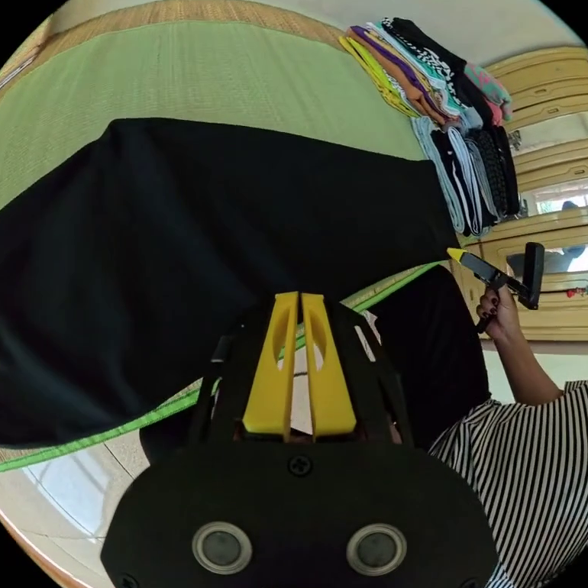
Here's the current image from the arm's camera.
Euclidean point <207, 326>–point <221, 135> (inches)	9.6
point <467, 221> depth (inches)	19.2
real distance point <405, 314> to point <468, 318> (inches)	6.1
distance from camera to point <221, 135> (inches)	9.1
